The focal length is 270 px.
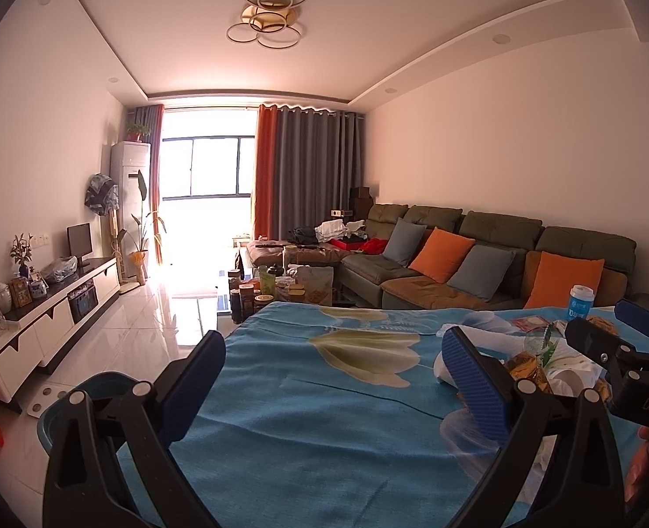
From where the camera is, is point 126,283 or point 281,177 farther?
point 281,177

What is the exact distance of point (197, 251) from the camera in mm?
3635

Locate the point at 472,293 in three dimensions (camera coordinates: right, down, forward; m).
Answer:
(0.938, 0.195, 1.536)

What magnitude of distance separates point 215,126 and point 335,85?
183.3cm

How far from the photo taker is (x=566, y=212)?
1.222 m

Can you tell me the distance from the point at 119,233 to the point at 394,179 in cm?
345.5

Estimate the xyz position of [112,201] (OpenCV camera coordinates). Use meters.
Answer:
(-2.447, -0.682, 2.326)

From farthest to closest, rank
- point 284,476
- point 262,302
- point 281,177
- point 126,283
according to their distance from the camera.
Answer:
1. point 281,177
2. point 126,283
3. point 262,302
4. point 284,476

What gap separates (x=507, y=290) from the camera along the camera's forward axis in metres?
1.442

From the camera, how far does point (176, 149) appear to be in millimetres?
3287

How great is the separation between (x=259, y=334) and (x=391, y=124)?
349.1cm

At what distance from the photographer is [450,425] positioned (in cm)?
20.0

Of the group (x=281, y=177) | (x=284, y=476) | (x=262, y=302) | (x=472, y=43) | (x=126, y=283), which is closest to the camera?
(x=284, y=476)

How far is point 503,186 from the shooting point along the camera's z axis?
1.733 m

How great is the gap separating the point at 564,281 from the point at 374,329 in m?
1.306

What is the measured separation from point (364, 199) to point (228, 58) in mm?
2525

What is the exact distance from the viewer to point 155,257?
124.92 inches

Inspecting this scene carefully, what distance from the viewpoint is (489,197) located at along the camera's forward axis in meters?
1.882

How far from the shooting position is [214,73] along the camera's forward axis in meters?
2.340

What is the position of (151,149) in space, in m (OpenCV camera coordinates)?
(-2.396, -1.529, 2.923)

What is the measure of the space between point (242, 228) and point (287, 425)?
393.6cm

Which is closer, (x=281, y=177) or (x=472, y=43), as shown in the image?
(x=472, y=43)

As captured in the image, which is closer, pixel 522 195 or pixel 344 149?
pixel 522 195
